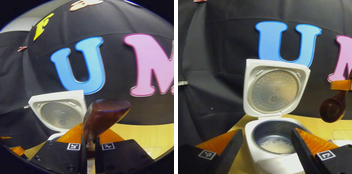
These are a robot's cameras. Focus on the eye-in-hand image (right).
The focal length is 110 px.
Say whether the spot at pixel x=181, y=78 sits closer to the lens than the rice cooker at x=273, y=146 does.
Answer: No
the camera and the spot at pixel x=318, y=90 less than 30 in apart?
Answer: Yes
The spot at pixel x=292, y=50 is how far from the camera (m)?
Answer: ~0.486 m
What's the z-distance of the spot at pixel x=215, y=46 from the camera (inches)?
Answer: ~22.4 in
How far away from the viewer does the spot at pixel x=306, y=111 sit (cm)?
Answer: ~66.8 cm
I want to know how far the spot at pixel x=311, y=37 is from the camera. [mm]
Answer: ~430 mm
